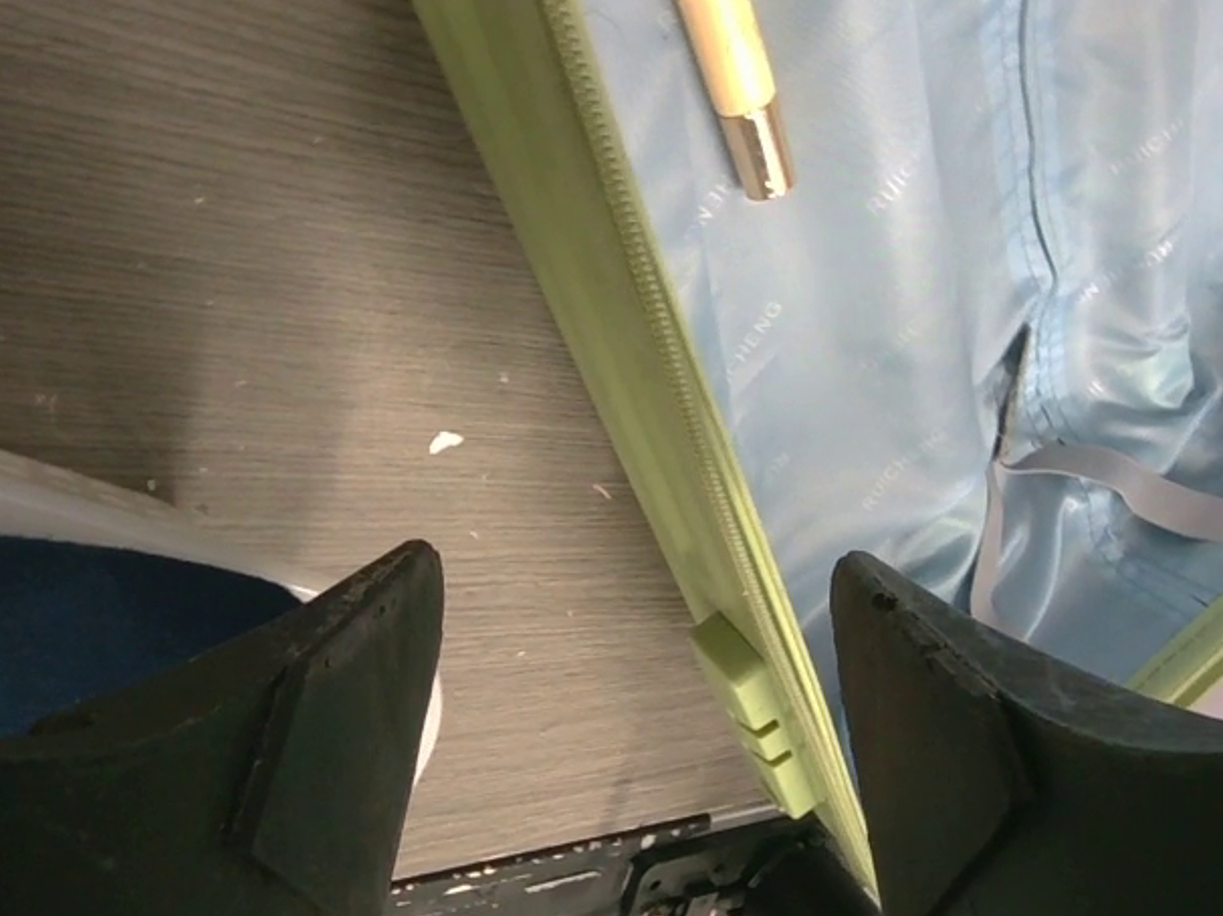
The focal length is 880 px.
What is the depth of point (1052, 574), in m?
0.39
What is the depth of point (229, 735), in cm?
7.5
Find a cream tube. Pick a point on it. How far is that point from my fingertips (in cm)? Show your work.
Where the fingertips would meet: at (632, 572), depth: about 14.9 cm
Cream tube: at (721, 33), depth: about 24.4 cm
Forward = object depth - fingertip depth = 24.4 - 14.9 = 9.5 cm
Right of the fingertips: about 2.3 cm
Down from the fingertips: about -14.0 cm
Distance = sqrt(forward^2 + right^2 + down^2) = sqrt(9.5^2 + 2.3^2 + (-14.0)^2) = 17.1 cm
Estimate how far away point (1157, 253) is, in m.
0.38
